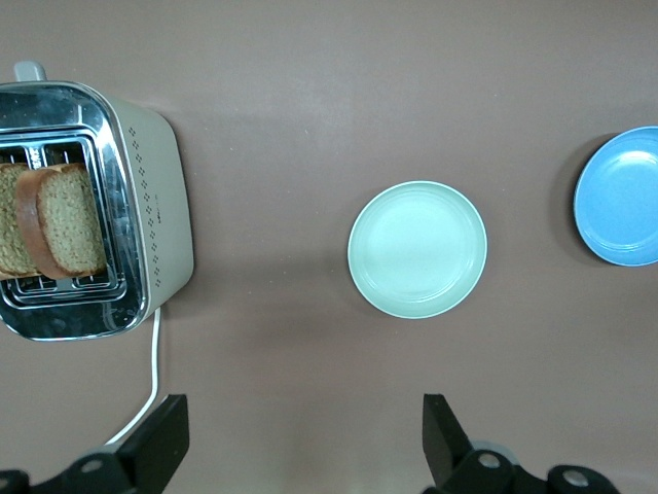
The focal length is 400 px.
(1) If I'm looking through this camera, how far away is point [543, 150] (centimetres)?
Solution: about 56 cm
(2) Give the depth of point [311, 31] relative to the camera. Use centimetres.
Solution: about 52 cm
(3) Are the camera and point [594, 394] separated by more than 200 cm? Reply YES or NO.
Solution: NO
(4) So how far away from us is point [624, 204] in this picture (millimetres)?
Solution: about 575 mm
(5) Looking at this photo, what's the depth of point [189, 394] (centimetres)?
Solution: about 61 cm
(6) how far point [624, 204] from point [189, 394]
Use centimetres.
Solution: about 71 cm
